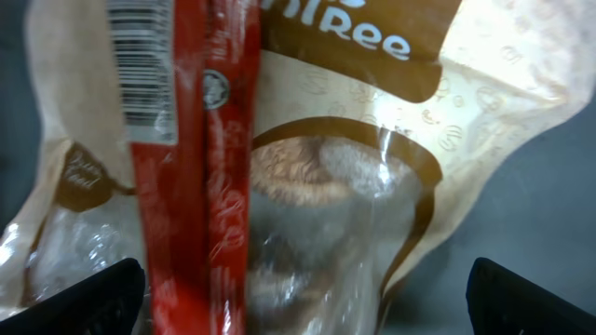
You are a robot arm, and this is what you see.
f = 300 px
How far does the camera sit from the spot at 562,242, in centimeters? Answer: 11.2 centimeters
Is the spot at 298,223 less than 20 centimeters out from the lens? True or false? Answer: true
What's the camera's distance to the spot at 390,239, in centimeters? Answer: 9.3 centimeters
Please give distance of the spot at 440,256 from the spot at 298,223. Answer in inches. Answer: 2.6 inches
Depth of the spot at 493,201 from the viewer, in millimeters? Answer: 111 millimeters
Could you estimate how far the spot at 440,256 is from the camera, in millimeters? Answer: 116 millimeters
